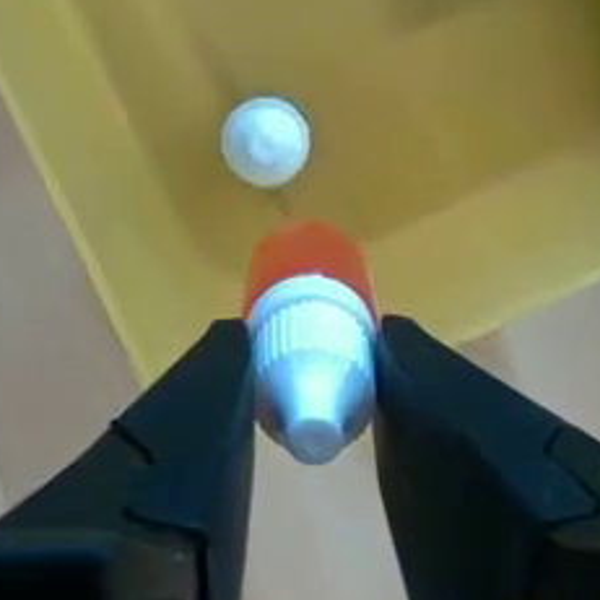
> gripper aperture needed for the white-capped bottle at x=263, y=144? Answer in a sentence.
The true width of the white-capped bottle at x=263, y=144 is 0.020 metres.
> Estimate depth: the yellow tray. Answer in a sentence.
Looking through the camera, the yellow tray is about 0.201 metres away.
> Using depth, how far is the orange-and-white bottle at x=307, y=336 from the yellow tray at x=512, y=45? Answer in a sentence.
The distance from the orange-and-white bottle at x=307, y=336 to the yellow tray is 0.132 metres.
